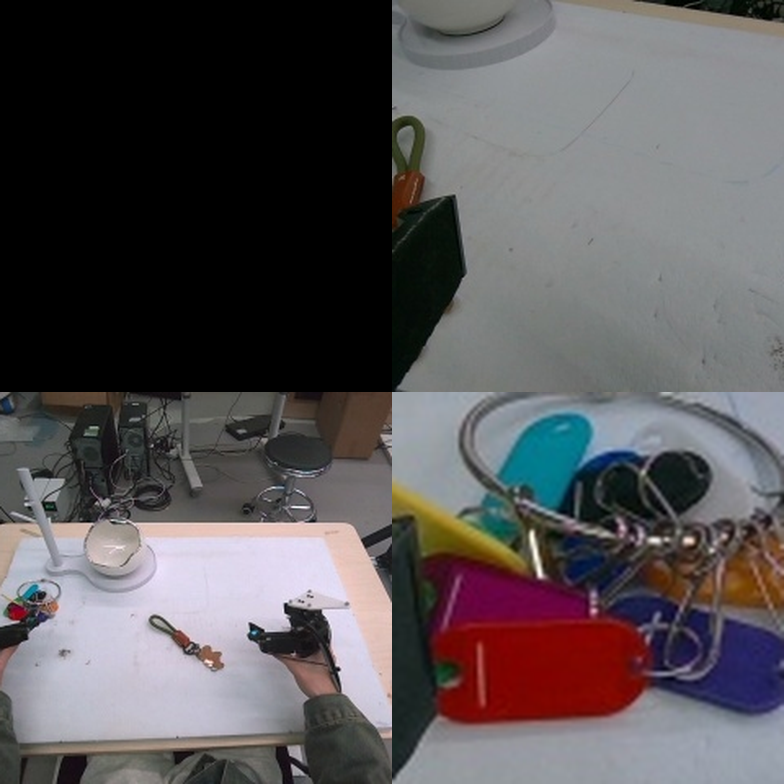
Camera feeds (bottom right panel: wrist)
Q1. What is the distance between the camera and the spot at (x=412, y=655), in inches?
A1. Around 3.7 inches

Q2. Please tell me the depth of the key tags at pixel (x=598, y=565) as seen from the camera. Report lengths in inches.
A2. Around 7.5 inches

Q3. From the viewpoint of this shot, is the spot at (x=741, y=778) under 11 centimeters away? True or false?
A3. False

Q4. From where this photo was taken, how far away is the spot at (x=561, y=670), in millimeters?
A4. Around 177 millimeters

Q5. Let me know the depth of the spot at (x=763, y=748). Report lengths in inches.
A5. Around 6.9 inches

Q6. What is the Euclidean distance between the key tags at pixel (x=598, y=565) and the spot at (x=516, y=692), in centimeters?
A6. Around 3.4 centimeters

